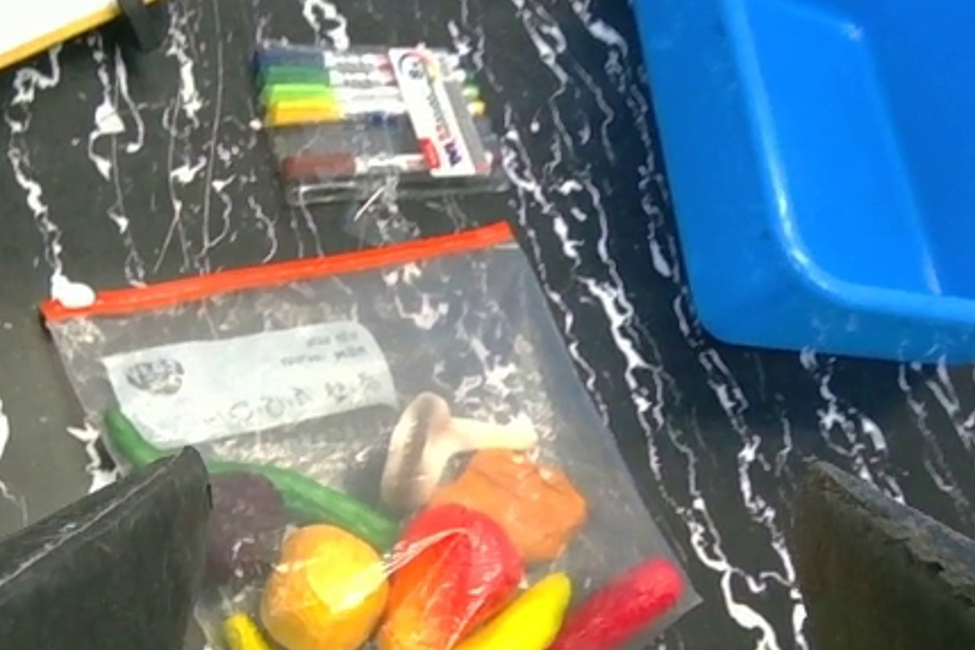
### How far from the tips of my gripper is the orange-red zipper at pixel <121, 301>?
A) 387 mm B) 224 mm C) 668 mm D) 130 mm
A

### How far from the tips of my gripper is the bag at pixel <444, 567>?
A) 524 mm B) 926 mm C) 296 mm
C

